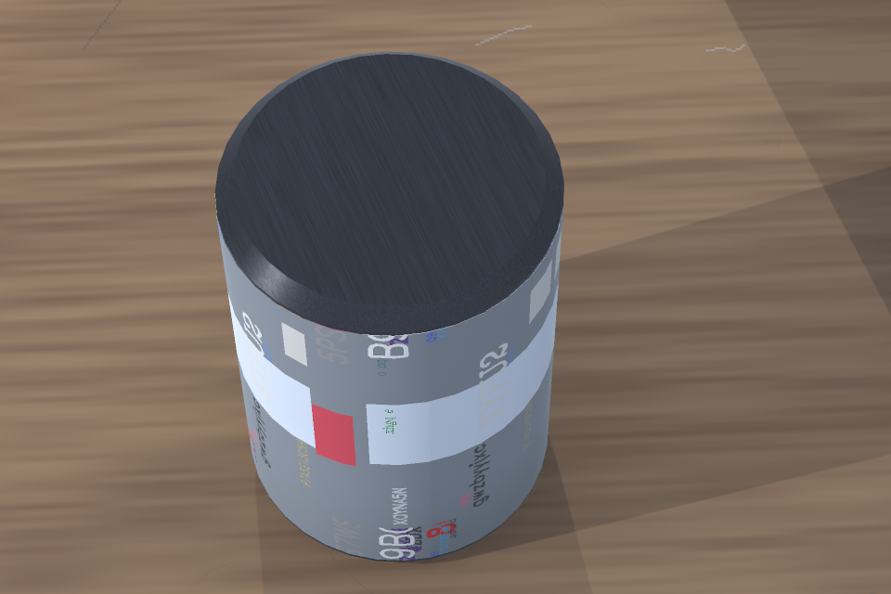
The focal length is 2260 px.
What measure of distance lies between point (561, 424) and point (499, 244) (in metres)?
0.11

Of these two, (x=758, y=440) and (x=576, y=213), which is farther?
(x=576, y=213)

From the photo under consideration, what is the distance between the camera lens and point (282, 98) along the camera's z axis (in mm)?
487

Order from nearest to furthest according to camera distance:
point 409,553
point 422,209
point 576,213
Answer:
1. point 422,209
2. point 409,553
3. point 576,213

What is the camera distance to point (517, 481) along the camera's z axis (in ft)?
1.76

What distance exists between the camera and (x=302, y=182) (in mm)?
474

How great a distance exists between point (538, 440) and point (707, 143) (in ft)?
0.40

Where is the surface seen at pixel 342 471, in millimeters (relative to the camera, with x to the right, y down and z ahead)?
(-23, 39, 509)

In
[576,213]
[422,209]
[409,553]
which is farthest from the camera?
[576,213]

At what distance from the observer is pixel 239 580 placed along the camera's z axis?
0.55m

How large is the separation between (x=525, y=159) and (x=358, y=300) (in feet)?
0.16

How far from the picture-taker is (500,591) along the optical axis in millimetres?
543

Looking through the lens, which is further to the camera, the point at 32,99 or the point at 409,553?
the point at 32,99

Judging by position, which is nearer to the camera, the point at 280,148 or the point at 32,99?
the point at 280,148

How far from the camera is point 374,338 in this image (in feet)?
1.51

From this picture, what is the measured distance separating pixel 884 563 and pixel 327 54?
212 millimetres

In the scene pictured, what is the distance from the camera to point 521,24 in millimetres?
642

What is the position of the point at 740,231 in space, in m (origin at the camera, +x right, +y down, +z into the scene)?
(0.079, -0.017, 0.601)

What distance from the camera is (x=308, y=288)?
0.46 meters

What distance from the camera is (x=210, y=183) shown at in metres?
0.61

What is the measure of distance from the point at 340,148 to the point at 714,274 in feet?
0.49

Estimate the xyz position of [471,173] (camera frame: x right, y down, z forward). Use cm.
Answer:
(0.5, -2.6, 47.5)

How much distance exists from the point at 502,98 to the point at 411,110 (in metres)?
0.02
